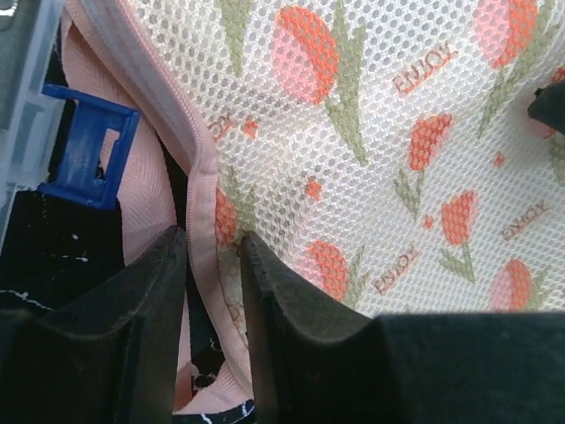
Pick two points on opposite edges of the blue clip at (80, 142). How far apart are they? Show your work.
True span ≈ 2.6 cm
Edge pixels: (65, 198), (93, 96)
Span in pixels = √((93 − 65)² + (198 − 96)²) = 106 px
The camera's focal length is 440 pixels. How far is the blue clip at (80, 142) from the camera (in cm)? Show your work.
Depth = focal length × true span ÷ span in pixels = 440 × 2.6 ÷ 106 = 10.8 cm
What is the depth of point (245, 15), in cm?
11.9
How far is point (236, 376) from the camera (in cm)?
16.6
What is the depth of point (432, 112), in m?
0.14
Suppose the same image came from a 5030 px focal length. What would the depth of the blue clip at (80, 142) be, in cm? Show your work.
Depth = focal length × true span ÷ span in pixels = 5030 × 2.6 ÷ 106 = 123.4 cm
